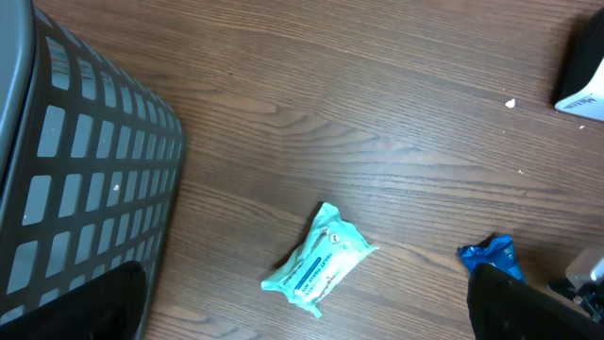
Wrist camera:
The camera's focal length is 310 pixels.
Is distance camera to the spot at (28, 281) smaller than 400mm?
yes

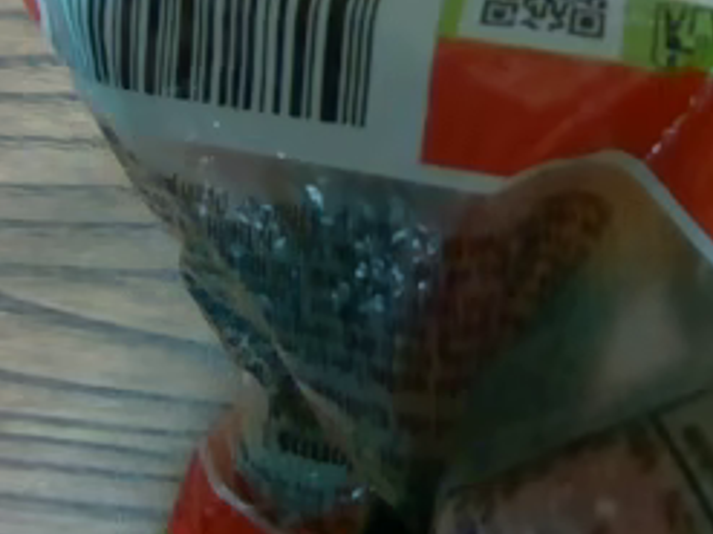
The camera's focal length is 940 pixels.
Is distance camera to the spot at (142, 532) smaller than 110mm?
no

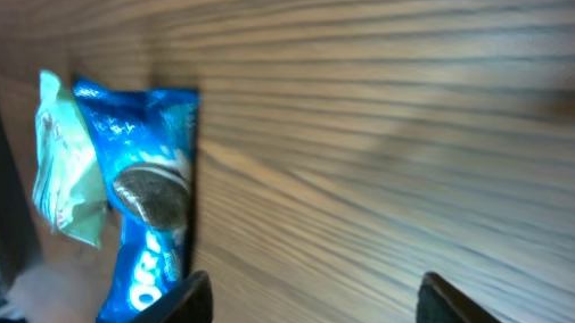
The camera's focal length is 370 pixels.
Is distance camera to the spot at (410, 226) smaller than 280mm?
yes

